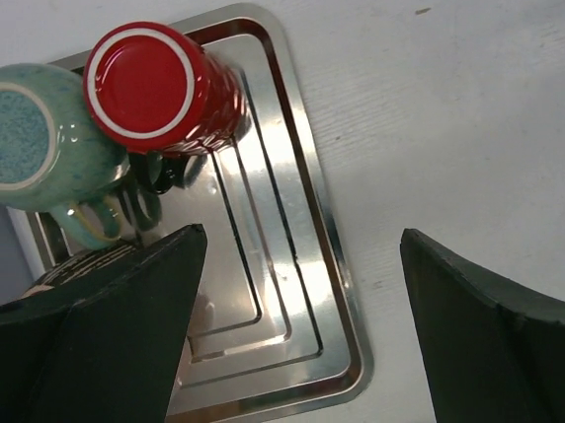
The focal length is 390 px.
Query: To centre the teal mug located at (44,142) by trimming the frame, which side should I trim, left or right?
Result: right
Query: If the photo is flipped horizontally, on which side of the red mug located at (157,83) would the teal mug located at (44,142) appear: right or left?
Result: right
